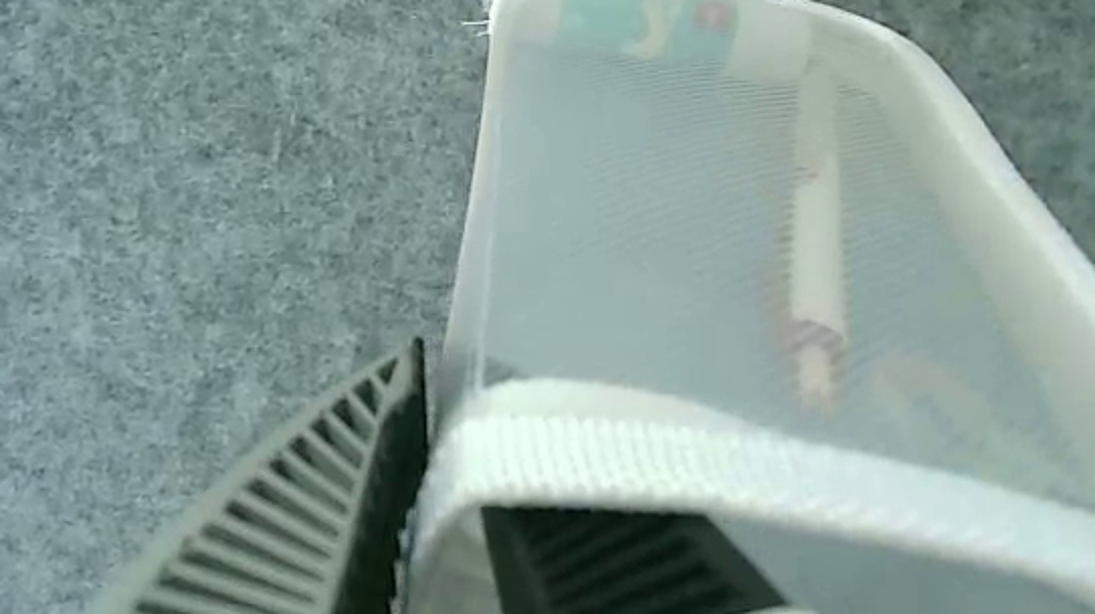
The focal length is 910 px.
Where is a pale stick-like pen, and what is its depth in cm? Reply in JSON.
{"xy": [815, 255], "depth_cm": 23.1}
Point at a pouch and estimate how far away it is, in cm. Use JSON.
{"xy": [691, 205], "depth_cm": 23.8}
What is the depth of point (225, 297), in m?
0.262
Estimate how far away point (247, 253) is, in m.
0.262
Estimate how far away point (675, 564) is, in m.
0.089
